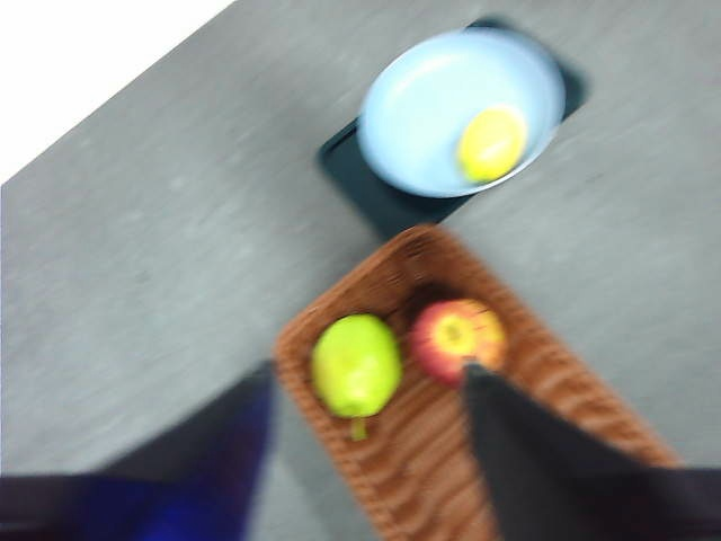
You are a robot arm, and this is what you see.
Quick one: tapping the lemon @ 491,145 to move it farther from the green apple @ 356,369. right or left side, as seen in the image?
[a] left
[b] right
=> [a] left
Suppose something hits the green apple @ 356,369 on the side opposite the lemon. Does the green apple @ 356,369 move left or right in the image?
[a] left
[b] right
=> [b] right
